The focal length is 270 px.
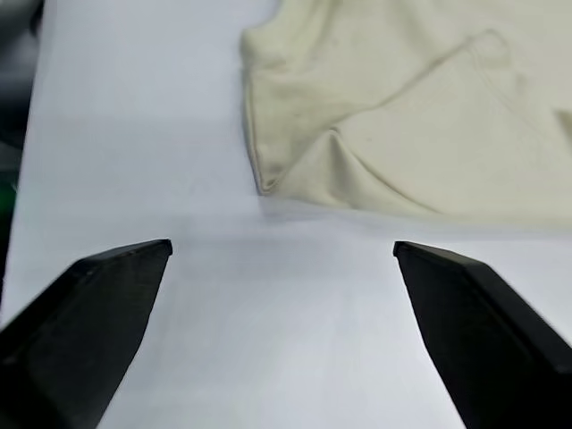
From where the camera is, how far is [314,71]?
0.515ft

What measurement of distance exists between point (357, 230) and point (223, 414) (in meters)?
0.112

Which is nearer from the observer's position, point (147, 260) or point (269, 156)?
point (147, 260)

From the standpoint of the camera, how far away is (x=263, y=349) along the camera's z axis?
0.132m

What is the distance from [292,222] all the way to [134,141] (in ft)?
0.307

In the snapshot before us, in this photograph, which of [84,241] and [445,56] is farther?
[445,56]

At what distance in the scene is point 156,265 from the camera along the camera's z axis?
0.090 meters

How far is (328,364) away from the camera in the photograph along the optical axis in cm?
13.5

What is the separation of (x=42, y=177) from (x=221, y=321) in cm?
11.5

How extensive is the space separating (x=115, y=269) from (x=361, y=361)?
0.398 ft

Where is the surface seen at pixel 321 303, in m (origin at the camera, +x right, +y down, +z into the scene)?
(0.018, 0.038, 0.139)

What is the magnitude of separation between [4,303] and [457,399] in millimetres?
182

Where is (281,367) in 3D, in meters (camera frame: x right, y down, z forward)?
(-0.002, 0.067, 0.132)

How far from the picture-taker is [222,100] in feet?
0.496

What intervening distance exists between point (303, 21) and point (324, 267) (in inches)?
5.71

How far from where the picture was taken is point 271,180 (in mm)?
146

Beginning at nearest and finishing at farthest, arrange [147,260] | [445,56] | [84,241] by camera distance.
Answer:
[147,260] → [84,241] → [445,56]

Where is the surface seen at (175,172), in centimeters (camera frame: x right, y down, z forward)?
(-5.8, -3.0, 14.3)

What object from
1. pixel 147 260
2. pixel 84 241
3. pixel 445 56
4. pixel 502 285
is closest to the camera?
pixel 502 285

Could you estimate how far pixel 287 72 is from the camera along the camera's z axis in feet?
0.506

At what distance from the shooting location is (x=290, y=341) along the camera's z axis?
0.440 feet

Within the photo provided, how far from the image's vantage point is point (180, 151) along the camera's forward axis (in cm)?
14.5

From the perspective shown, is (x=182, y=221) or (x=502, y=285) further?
(x=182, y=221)
